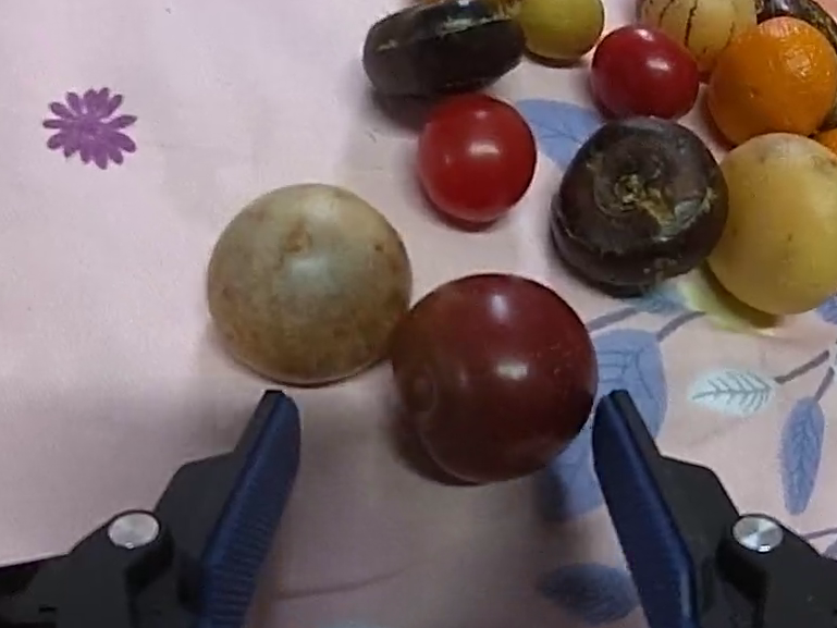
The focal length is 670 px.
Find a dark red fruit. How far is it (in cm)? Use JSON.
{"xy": [493, 377], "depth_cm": 11.0}
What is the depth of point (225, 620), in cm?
6.9
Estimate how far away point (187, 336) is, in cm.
13.6
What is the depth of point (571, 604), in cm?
12.2
